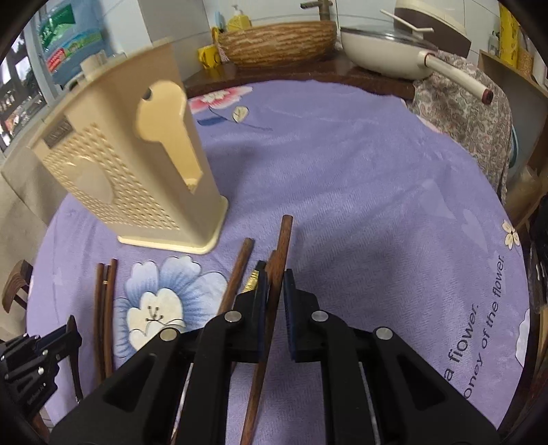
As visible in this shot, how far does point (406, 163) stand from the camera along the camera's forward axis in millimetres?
180

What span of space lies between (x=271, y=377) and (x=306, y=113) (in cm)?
31.5

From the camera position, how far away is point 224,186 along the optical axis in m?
0.214

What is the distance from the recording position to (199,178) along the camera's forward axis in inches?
5.89

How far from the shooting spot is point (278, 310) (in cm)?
12.7

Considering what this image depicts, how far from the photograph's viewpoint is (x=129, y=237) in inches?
7.15

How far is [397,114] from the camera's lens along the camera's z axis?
0.746 feet

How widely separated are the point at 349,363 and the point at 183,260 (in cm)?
15.7

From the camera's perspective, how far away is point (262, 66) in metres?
0.494

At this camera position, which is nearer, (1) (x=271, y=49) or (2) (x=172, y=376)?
(2) (x=172, y=376)

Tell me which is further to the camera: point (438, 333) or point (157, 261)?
point (157, 261)

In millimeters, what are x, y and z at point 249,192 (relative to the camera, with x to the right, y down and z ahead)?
(-24, -28, 202)

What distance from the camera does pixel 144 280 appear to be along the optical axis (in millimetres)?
163

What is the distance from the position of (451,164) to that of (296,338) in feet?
0.826

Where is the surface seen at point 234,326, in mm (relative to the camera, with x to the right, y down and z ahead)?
(-15, 40, 71)

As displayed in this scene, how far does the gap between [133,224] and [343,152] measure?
216 millimetres

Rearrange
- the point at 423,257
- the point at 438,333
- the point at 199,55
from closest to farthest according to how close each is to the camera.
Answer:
1. the point at 438,333
2. the point at 423,257
3. the point at 199,55

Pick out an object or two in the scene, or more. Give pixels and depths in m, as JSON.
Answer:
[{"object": "holder", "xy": [137, 178], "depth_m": 0.099}, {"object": "brown chopstick", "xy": [279, 260], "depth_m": 0.133}]
